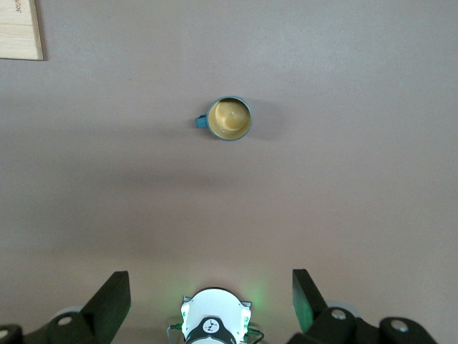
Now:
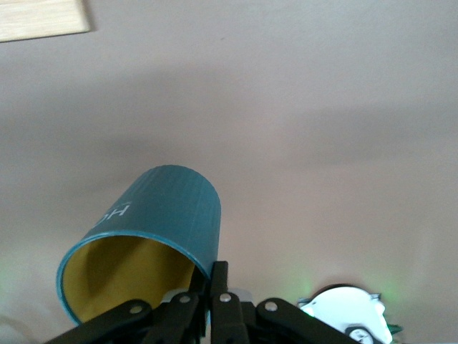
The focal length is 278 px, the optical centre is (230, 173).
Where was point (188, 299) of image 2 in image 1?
on the gripper
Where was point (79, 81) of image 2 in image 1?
[30, 91]
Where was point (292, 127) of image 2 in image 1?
[176, 146]
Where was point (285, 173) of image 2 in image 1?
[171, 181]
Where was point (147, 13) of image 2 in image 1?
[82, 55]
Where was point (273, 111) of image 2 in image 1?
[162, 133]
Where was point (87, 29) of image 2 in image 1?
[41, 58]
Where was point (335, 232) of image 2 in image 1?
[210, 237]
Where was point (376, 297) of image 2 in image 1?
[248, 305]
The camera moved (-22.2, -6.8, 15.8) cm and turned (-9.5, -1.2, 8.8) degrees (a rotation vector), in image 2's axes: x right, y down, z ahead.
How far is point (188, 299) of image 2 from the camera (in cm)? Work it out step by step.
Match in image 1: it moves with the camera, so can't triangulate
Depth by eye ≈ 11.6 cm
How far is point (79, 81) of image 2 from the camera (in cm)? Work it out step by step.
Match in image 1: (30, 91)
Lens distortion: small
With the camera's turn undone = (30, 91) rotated by (9.5, 1.2, -8.8) degrees = (14, 73)
Parallax in x = 14 − 79 = -65 px
Pixels from centre = 14 − 230 = -216 px
Depth = (focal length × move right − pixels from centre × move ahead) ÷ parallax = (278 × (-22.2) − (-216) × 15.8) ÷ (-65) = (-6171.6 − (-3412.8)) ÷ (-65) = -2758.8 ÷ (-65) = 42.4 cm
